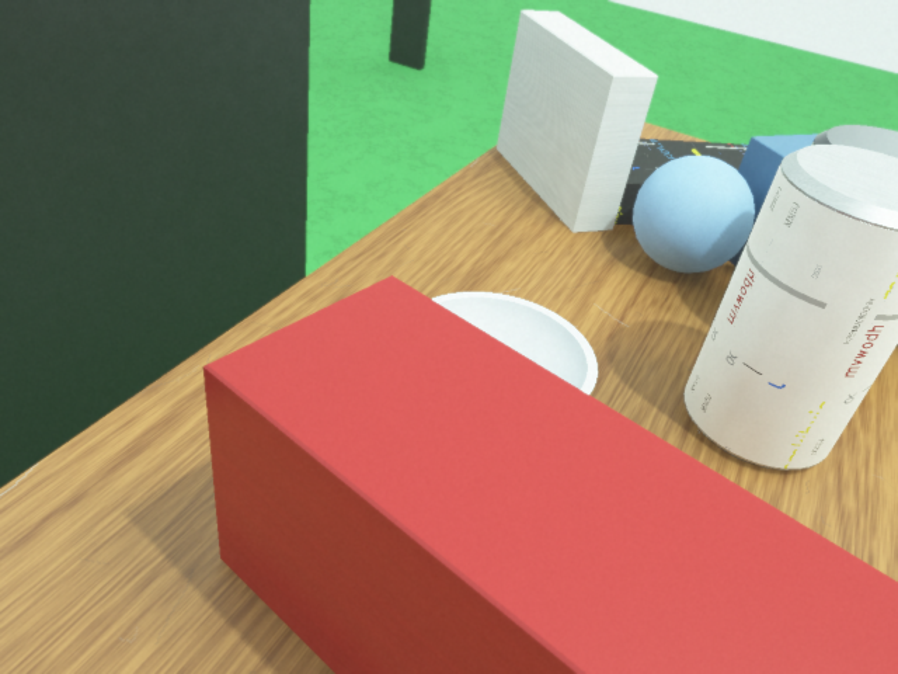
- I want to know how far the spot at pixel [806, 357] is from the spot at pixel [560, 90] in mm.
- 249 millimetres
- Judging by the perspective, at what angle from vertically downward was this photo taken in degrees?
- 53 deg
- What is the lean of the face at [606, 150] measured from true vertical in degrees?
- 0 deg
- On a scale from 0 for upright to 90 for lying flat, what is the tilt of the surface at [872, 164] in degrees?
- 90 deg
